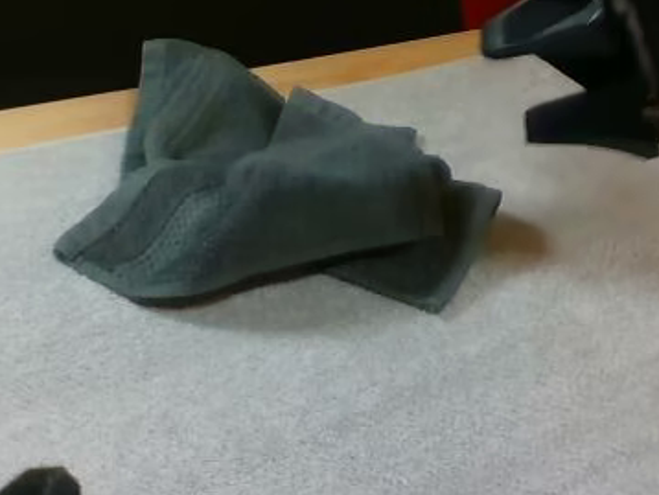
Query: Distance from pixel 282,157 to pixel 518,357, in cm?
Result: 18.7 centimeters
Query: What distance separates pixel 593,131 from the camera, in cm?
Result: 57.8 centimeters
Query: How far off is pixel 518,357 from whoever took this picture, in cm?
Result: 64.1 centimeters
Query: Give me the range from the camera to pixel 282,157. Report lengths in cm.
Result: 68.7 centimeters
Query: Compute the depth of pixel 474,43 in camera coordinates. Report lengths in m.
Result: 0.998 meters
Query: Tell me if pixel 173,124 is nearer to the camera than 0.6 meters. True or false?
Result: false
